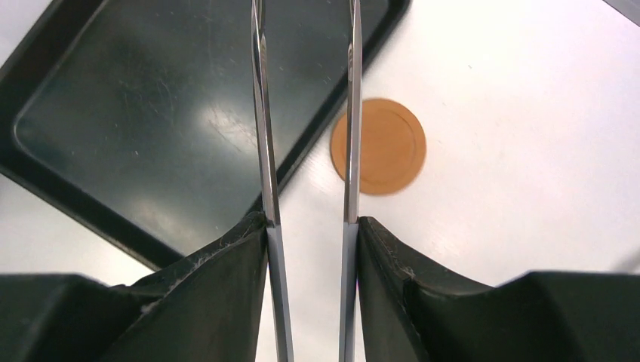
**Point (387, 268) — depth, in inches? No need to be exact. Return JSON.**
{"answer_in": 3}

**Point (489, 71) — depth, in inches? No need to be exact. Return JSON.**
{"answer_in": 12}

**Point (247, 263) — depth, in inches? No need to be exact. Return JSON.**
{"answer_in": 4}

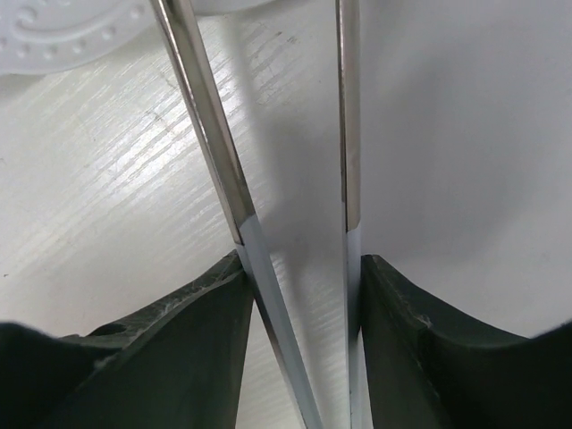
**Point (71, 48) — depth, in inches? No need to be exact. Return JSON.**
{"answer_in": 5}

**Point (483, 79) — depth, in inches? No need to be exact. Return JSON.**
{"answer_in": 5}

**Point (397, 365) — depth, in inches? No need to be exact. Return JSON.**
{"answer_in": 3}

